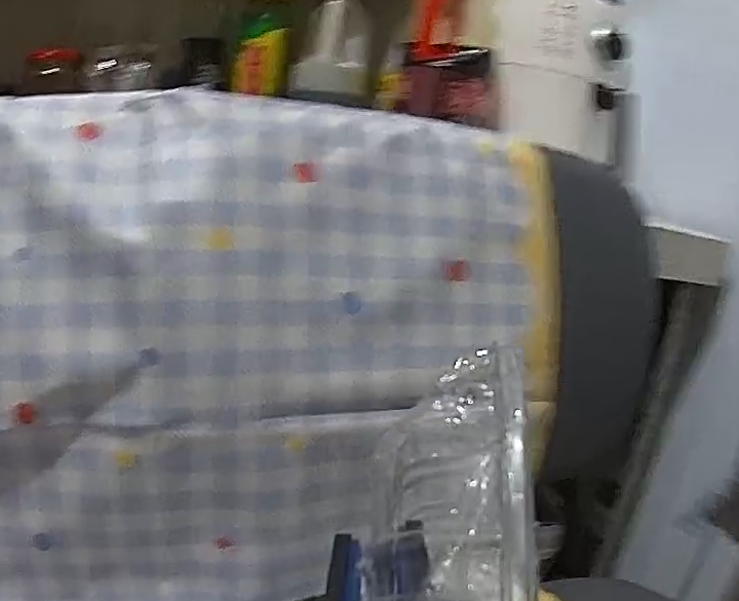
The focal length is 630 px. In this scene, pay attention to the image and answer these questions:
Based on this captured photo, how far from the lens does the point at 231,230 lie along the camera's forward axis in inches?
15.27

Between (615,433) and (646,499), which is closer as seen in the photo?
(615,433)

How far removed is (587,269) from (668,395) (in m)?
0.350

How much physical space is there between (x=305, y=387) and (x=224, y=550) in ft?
0.428

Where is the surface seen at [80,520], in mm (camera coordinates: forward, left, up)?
(375, 196, -141)

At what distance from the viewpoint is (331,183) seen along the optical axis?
420 mm

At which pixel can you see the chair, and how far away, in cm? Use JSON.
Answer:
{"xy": [603, 241], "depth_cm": 50.3}

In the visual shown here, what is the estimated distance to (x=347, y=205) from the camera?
423 millimetres

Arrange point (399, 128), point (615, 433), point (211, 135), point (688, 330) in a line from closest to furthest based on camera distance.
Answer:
point (211, 135)
point (399, 128)
point (615, 433)
point (688, 330)

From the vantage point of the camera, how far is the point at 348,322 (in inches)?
16.43

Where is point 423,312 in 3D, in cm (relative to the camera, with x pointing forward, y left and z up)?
(43.9, -3.7, -0.8)

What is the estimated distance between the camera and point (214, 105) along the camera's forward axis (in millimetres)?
406

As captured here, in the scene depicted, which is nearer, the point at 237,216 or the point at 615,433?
the point at 237,216

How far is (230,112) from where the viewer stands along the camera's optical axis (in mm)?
406

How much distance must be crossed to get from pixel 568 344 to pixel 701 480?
0.355 m

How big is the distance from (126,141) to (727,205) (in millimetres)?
637

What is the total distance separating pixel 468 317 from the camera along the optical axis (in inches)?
17.87

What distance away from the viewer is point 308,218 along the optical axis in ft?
1.346

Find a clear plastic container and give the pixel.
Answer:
[459,529]
